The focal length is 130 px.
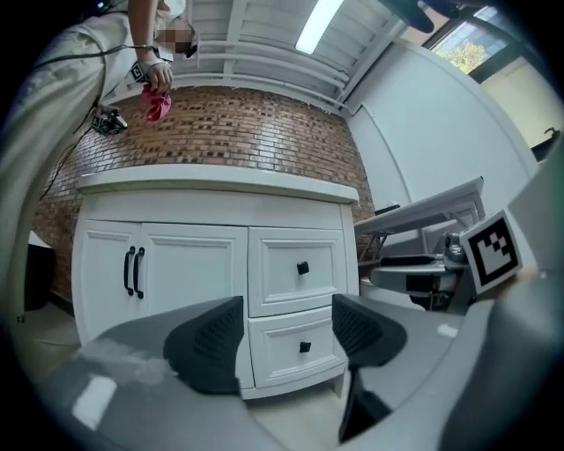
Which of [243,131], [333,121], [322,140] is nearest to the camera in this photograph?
[243,131]

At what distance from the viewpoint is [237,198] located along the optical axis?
0.332 m

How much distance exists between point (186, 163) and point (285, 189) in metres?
0.868

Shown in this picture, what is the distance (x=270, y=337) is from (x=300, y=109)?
1.842 metres

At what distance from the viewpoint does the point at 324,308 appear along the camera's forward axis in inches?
12.57

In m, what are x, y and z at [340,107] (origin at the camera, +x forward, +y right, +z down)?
(1.420, 0.805, -1.678)

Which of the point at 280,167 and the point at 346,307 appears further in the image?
the point at 280,167

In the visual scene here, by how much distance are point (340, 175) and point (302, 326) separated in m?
1.153

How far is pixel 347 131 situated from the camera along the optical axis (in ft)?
4.341

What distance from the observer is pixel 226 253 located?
11.65 inches

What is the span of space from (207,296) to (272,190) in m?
0.307

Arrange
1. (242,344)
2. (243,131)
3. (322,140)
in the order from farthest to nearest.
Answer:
(322,140) → (243,131) → (242,344)

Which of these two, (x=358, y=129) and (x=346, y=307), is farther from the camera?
(x=358, y=129)

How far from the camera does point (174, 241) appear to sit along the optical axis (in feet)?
0.865

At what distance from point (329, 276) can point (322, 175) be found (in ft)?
2.914

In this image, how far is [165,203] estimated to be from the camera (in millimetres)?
273

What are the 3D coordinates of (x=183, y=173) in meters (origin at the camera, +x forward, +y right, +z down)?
(0.266, -0.242, -0.128)

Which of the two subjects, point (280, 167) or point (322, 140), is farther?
point (322, 140)

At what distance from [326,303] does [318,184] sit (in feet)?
1.111

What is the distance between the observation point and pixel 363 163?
1.223 meters

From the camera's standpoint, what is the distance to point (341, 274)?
1.190ft

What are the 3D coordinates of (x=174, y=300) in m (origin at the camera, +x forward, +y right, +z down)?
(0.234, -0.252, 0.173)

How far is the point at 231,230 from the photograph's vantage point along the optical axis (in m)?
0.309
